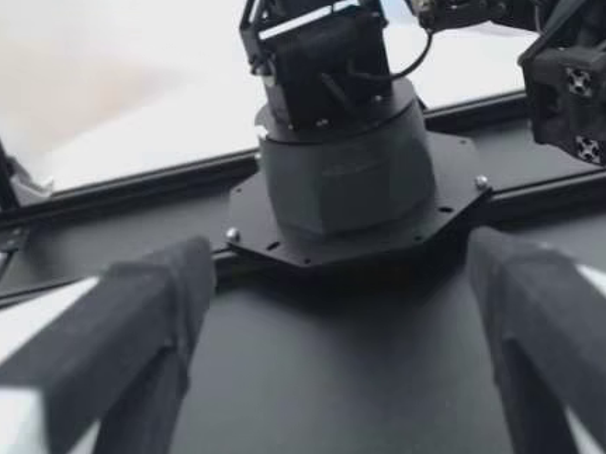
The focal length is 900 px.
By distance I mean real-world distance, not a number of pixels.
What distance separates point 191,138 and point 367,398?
421 millimetres

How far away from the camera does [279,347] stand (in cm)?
58.9

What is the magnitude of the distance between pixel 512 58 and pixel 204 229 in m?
0.368

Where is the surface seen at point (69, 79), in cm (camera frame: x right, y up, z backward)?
(-21.3, 13.5, -82.8)

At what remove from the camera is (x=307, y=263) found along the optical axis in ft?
2.121

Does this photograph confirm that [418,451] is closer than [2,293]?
Yes

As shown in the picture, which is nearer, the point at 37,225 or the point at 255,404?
the point at 255,404

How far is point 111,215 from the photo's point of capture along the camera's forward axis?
2.727 ft

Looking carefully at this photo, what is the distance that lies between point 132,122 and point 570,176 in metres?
0.410

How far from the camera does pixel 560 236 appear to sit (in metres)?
0.640

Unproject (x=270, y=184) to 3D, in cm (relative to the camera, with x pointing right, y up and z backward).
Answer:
(-2.4, 3.2, -67.4)

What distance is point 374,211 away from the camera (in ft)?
2.147

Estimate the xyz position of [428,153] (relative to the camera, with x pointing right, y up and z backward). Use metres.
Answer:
(0.095, 0.055, -0.678)

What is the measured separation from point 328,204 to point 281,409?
0.566 ft

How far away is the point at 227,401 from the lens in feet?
1.810

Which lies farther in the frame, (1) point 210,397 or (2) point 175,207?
(2) point 175,207

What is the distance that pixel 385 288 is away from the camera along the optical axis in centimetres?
62.5

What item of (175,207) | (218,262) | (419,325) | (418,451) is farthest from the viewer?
(175,207)

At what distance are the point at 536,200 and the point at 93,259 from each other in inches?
14.44

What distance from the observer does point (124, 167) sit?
875 millimetres

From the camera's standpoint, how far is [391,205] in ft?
2.159

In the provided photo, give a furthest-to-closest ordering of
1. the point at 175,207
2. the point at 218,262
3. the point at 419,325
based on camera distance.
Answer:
the point at 175,207, the point at 218,262, the point at 419,325

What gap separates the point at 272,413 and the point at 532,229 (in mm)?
250
